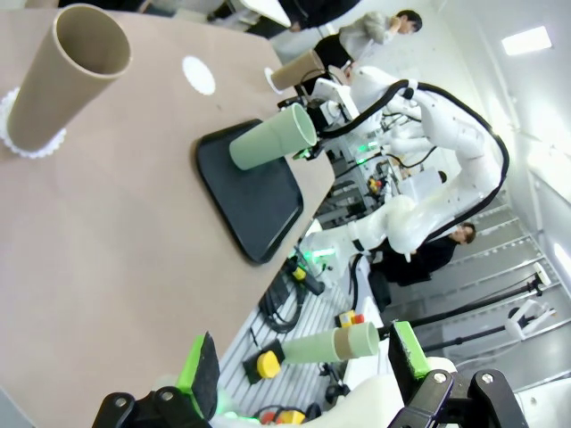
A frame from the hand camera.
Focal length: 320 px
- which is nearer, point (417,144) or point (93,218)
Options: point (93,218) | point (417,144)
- point (93,218)
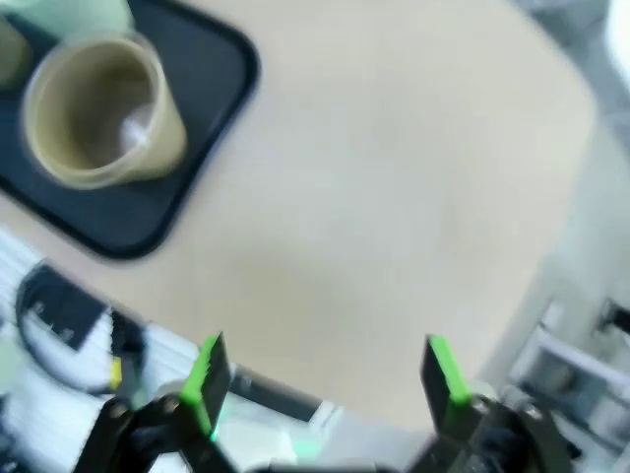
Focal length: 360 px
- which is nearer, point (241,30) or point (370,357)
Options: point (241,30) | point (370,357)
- point (241,30)
